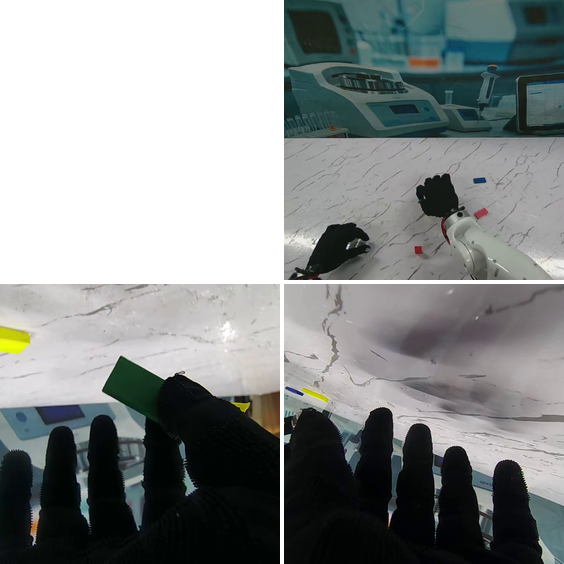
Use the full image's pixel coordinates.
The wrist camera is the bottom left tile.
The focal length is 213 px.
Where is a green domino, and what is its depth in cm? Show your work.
Position in the image: (132, 387)
Edge pixels: (129, 407), (149, 371)
Span in pixels = sqrt((149 - 129)^2 + (407 - 371)^2) = 41 px
Real span ≈ 1.9 cm
Distance from the camera = focal length * real span / span in pixels = 213 * 1.9 / 41 = 9.9 cm
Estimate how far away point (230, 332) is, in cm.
15.9
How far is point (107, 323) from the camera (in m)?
0.130
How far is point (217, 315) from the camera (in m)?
0.131
